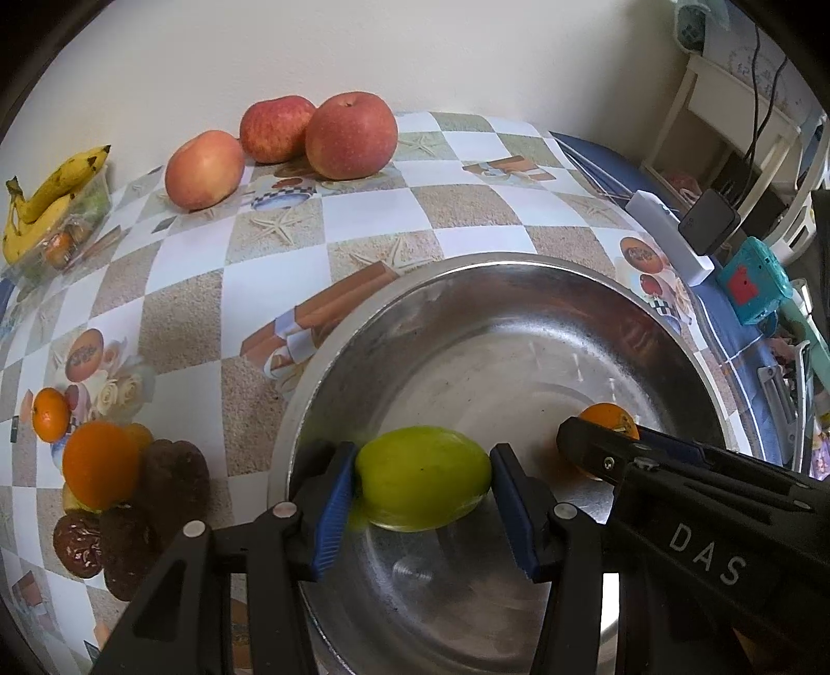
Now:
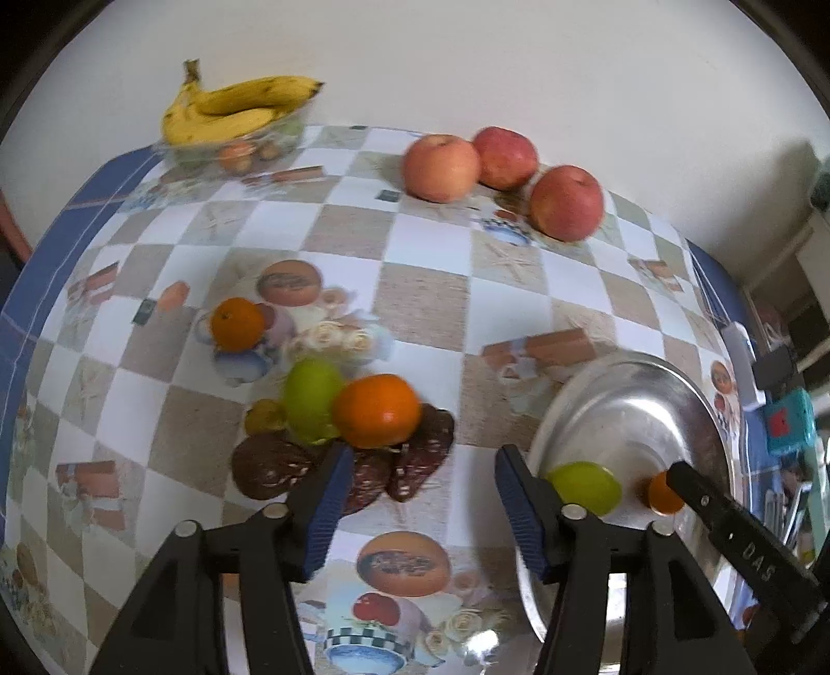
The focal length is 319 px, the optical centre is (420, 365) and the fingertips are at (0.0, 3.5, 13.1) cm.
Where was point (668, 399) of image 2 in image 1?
[554, 303]
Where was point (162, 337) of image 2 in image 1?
[26, 447]
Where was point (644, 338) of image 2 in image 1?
[493, 238]
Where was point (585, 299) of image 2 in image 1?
[384, 226]
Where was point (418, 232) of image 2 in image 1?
[179, 247]
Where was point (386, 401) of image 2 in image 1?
[80, 459]
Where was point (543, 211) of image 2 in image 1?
[315, 155]
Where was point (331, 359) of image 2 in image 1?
[112, 418]
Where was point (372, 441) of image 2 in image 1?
[94, 503]
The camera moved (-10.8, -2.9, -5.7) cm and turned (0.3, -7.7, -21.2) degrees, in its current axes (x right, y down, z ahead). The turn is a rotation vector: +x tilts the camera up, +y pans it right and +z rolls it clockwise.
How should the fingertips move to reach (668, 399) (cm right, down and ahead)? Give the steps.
Same point in image 1: (554, 303)
Lens distortion: too large to triangulate
Depth by eye: about 21.2 cm
Right of the camera: about 21.3 cm
Down from the camera: about 2.9 cm
From the fingertips = (right, down, depth) - fingertips = (21.3, 2.9, 21.2) - (0.0, 3.5, 13.1) = (21.3, -0.6, 8.1) cm
If I closed now, would that point be between the fingertips? no
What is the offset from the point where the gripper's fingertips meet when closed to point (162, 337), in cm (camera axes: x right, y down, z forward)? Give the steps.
Same point in image 1: (26, 447)
Lens distortion: too large to triangulate
Depth by eye: about 18.7 cm
Right of the camera: about -20.0 cm
Down from the camera: about -2.2 cm
From the fingertips = (right, down, depth) - fingertips = (-20.0, -2.2, 18.7) - (0.0, 3.5, 13.1) = (-20.0, -5.7, 5.6) cm
If I closed now, would that point be between the fingertips? no
